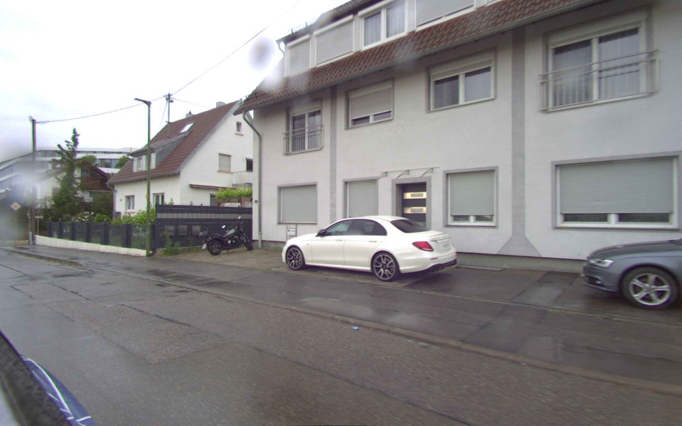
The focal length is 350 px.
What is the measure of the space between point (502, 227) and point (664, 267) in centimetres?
406

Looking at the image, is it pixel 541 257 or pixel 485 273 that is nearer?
pixel 541 257

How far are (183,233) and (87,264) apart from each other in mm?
3557

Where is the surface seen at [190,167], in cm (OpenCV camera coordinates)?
(-906, -269, 2206)

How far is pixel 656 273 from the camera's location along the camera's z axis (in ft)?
17.5

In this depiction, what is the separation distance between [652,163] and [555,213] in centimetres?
203

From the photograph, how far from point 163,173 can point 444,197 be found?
17.9m

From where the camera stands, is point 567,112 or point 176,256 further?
point 176,256

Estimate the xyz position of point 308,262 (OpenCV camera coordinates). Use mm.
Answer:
(-767, 1417, 10093)

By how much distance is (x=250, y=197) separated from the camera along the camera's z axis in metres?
18.7

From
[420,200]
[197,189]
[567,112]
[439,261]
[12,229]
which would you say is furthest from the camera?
[12,229]

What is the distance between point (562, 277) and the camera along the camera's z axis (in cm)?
847

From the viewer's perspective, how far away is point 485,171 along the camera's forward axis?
31.9 ft

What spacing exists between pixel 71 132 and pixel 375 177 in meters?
40.7

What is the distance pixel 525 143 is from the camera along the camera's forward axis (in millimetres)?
8929

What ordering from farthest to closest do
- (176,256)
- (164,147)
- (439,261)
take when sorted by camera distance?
1. (164,147)
2. (176,256)
3. (439,261)

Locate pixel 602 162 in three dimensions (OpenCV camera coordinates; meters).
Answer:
(6.11, -1.11, 8.10)

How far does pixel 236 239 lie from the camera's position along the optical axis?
1449 centimetres

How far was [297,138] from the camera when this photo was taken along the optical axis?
46.8 feet

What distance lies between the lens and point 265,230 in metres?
15.4

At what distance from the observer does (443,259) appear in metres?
7.67

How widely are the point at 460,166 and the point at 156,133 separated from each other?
93.0ft

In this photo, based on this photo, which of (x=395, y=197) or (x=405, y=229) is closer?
(x=405, y=229)
